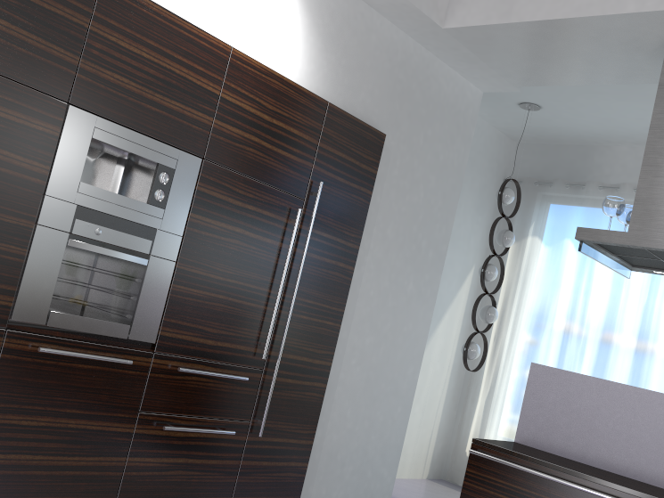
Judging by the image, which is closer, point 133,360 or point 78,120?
point 78,120

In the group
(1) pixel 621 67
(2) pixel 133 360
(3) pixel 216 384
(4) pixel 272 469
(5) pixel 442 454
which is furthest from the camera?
(5) pixel 442 454

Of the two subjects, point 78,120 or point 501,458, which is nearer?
point 78,120

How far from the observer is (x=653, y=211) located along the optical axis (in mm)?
4288

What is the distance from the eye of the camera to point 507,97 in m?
6.93

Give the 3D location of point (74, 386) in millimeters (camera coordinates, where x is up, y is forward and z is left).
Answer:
(-626, 3546, 1174)

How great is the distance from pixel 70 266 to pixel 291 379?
5.49 ft

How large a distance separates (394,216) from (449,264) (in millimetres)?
2362

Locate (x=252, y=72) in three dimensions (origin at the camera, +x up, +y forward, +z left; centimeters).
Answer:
(93, 414, 42)

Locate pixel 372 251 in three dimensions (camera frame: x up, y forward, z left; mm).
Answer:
(-18, 5223, -268)

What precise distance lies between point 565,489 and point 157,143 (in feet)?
8.20

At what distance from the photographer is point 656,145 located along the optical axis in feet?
14.3

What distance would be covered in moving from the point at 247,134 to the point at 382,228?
1.44 meters

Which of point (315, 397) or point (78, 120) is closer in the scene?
point (78, 120)

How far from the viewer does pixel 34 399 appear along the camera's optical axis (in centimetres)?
340

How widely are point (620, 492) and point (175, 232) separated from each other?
93.3 inches

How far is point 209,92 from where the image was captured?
12.9ft

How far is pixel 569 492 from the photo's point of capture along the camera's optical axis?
370 centimetres

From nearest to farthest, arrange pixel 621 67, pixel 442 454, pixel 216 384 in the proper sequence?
pixel 216 384
pixel 621 67
pixel 442 454

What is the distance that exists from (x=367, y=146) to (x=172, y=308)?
5.66 feet

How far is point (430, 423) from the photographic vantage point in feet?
25.2

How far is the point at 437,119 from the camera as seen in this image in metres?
5.60

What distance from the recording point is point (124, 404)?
377 cm
